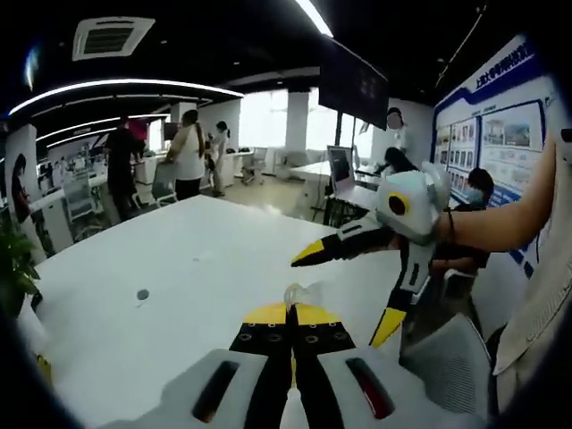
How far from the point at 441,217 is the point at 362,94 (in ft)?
2.823

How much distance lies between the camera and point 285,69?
3364 millimetres

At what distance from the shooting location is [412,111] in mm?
3247

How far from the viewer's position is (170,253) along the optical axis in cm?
53.9

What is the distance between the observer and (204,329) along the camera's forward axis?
1.024ft

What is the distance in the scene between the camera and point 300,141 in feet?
15.736

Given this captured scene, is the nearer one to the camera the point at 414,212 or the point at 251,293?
the point at 414,212

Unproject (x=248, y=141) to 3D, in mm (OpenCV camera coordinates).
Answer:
(-1258, -2205, 5345)

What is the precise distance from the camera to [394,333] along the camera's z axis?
31.4cm

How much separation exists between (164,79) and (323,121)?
4.012 m

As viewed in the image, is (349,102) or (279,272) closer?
(279,272)

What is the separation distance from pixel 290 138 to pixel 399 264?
4874mm

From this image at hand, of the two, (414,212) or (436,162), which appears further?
(436,162)

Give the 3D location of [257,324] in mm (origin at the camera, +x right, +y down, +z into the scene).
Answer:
(-15, 53, 79)

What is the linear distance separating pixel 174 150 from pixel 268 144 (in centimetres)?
373.4

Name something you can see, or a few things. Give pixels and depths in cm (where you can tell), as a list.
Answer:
- white tabletop (179, 268): 47.8 cm
- grey mesh chair (447, 366)

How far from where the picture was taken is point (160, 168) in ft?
6.052

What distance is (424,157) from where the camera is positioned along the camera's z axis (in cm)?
342.8
